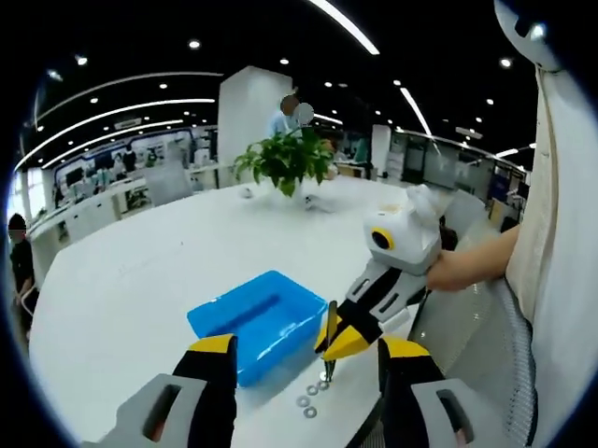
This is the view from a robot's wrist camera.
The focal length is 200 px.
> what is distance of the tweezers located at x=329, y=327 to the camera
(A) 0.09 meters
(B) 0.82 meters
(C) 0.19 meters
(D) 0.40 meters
(C)
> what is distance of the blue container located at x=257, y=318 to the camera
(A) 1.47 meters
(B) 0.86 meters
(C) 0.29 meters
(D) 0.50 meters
(C)
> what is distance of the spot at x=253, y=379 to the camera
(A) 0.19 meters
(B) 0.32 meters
(A)
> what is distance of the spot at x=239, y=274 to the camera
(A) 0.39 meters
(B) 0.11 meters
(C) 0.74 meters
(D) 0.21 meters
(A)
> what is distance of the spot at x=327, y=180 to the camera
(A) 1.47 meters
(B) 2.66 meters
(A)
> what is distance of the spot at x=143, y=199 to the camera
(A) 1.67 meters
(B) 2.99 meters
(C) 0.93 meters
(B)
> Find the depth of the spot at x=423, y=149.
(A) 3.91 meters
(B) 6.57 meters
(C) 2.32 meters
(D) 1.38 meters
(A)
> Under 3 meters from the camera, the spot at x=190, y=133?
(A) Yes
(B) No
(B)
